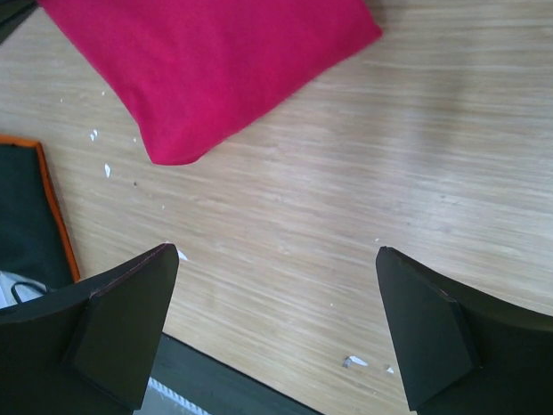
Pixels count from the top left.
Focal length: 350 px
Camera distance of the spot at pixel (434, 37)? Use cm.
20.7
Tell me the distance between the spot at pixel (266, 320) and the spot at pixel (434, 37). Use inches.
11.5
